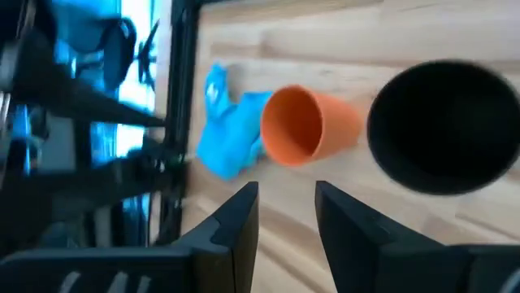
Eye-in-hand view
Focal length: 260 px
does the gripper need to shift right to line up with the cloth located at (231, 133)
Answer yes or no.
No
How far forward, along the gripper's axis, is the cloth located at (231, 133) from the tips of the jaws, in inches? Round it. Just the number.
11
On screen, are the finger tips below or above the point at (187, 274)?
Above
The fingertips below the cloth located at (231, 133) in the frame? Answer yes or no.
Yes
